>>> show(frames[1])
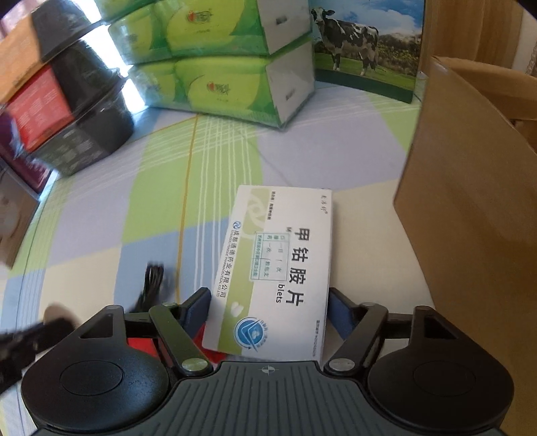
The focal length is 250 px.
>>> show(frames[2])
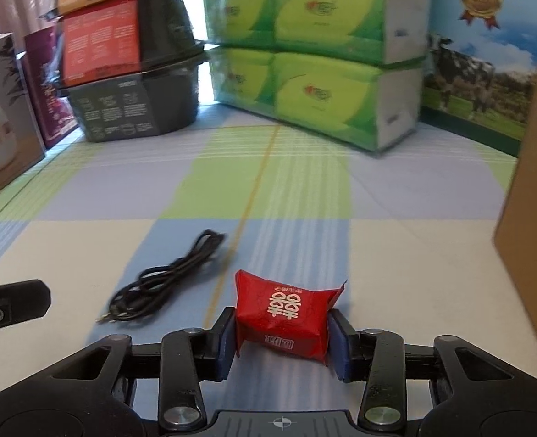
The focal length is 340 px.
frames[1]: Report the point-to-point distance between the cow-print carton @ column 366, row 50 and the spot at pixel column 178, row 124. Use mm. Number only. 254
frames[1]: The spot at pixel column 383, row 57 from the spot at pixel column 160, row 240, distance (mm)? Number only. 308
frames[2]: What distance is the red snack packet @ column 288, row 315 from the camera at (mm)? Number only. 130
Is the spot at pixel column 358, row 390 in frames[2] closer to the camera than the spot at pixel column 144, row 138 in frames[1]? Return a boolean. true
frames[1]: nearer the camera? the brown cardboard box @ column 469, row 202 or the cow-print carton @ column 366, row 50 brown cardboard box
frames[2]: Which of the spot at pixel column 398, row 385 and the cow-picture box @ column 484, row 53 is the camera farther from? cow-picture box @ column 484, row 53
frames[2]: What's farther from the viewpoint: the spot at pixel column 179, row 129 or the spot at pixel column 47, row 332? spot at pixel column 179, row 129
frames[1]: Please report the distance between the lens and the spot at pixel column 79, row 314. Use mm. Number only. 188
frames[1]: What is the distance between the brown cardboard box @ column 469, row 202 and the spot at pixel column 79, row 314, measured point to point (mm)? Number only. 313
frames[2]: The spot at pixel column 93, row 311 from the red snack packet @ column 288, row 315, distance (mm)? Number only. 132
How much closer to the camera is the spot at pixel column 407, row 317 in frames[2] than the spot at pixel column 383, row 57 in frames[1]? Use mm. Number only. 43
